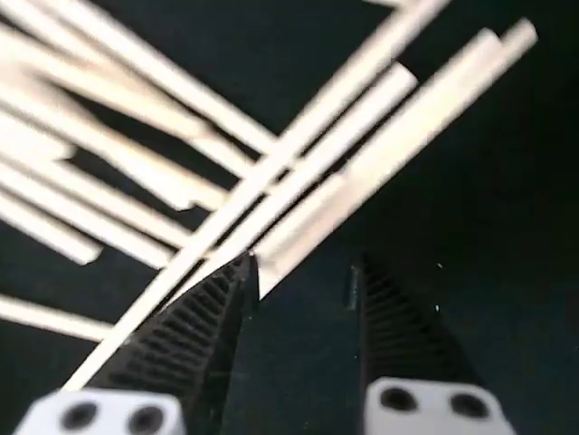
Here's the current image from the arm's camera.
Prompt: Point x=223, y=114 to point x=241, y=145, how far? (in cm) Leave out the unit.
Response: 1.0

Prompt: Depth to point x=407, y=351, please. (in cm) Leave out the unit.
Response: 8.9

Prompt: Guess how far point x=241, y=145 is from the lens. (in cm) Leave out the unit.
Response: 11.6

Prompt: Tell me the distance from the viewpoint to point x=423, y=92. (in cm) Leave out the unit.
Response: 10.7

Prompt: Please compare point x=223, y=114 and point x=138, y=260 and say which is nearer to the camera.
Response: point x=223, y=114

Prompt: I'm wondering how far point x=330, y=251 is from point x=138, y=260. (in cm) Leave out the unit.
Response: 6.3

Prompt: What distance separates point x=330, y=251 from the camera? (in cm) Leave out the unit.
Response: 13.0

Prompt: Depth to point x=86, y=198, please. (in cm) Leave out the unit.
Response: 12.3

